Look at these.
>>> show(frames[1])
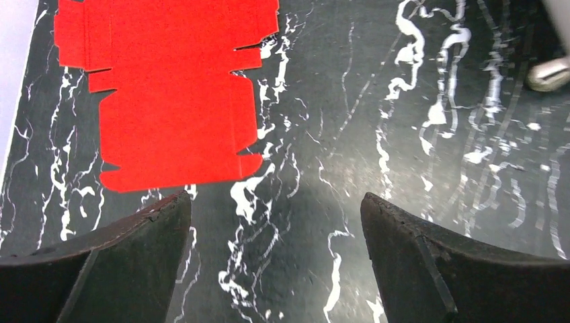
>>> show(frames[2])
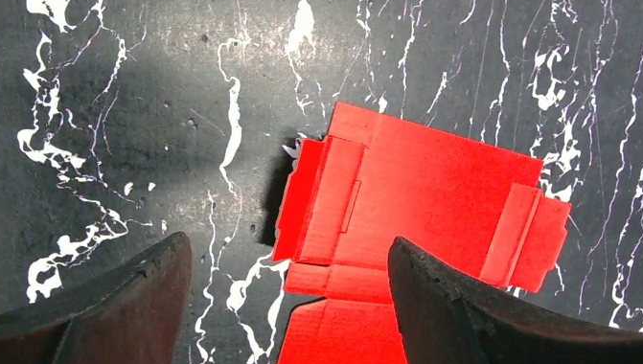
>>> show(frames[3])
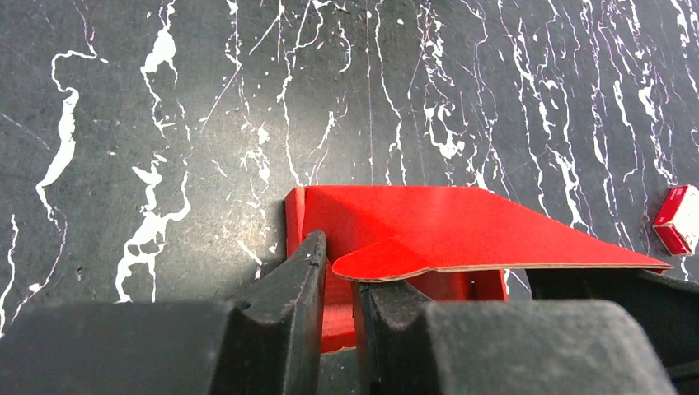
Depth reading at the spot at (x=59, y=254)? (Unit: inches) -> 6.0 in
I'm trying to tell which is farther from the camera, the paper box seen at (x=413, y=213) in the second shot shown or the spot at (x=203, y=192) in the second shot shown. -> The paper box seen at (x=413, y=213) in the second shot shown
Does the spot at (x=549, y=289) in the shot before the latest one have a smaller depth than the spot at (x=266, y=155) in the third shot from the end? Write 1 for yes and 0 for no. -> 0
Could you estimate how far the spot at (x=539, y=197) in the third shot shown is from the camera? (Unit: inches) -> 11.2 in
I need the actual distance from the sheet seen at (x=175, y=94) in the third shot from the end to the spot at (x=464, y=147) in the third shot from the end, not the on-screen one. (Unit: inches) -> 10.7 in
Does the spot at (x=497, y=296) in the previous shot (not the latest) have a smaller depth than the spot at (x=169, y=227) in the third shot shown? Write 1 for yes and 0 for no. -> 1
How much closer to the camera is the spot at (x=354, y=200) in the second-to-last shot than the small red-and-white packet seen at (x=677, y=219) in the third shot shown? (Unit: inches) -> 2.7 in
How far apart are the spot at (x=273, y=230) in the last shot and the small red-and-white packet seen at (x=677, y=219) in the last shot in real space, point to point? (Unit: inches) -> 15.1 in
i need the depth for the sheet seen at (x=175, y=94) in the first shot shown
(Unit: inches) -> 11.2 in
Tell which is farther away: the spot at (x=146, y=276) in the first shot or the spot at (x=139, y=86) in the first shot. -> The spot at (x=139, y=86) in the first shot
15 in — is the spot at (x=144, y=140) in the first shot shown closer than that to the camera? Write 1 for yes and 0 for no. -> 1
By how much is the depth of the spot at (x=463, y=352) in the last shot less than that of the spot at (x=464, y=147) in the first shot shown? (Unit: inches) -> 8.7 in
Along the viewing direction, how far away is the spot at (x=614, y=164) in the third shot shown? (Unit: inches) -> 13.4 in
